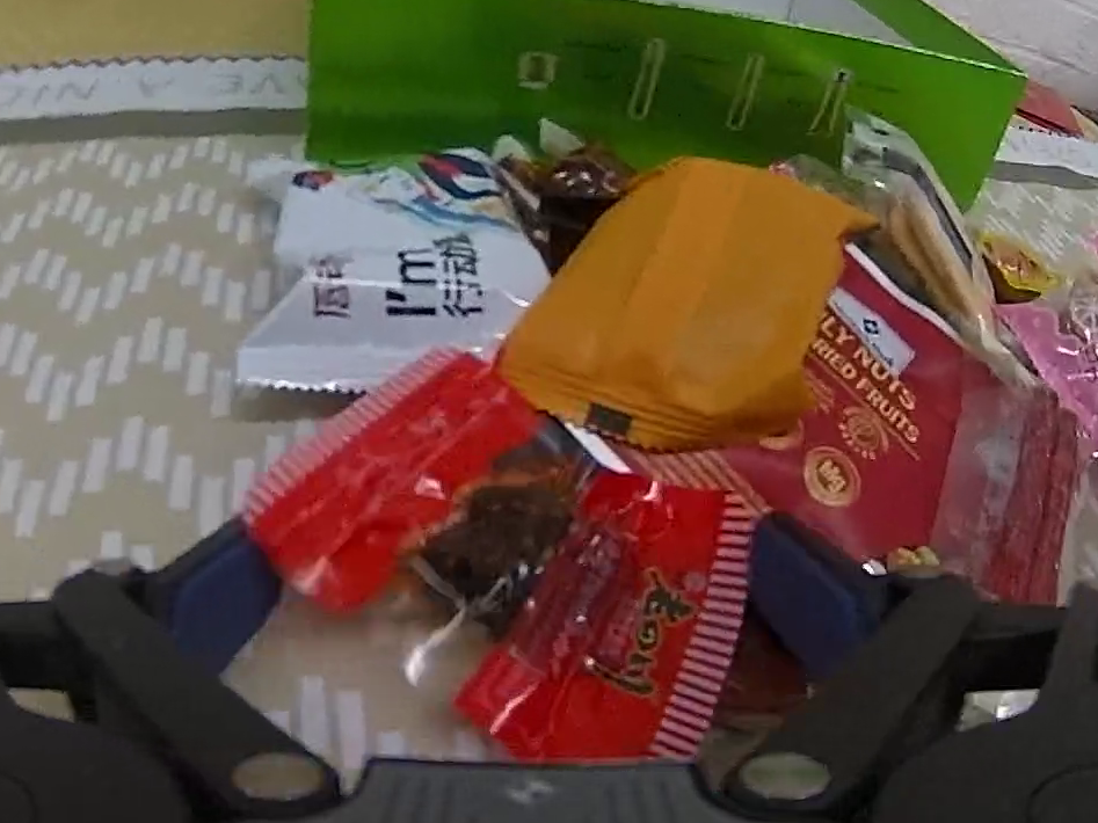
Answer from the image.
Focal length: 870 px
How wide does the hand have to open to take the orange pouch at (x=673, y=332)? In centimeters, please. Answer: 5.7
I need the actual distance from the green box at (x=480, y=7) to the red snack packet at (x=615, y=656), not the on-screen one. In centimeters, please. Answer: 19.8
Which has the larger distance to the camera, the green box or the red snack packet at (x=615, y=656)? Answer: green box
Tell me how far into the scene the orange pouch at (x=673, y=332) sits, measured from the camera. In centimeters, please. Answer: 18.2
